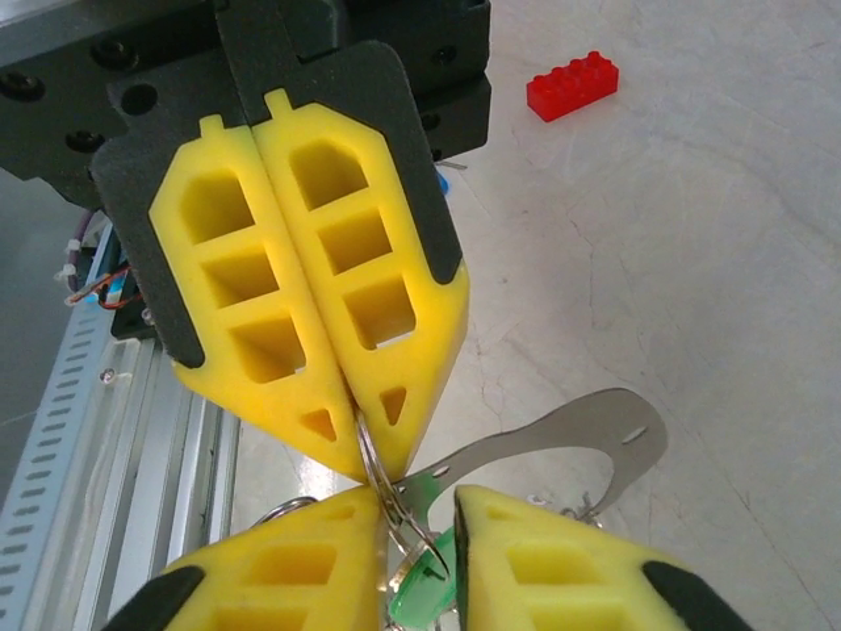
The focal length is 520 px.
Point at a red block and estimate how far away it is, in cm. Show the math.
Location: (573, 86)
Edge pixels: (528, 105), (616, 66)
Size in the image = √((616 - 528)² + (105 - 66)²) = 96 px
Physical size ≈ 7.0 cm
Depth = focal length · physical size / size in the image = 520 · 7.0 / 96 = 37.9 cm
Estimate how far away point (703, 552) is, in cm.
22.3
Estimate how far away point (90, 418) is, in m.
0.34
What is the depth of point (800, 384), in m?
0.25
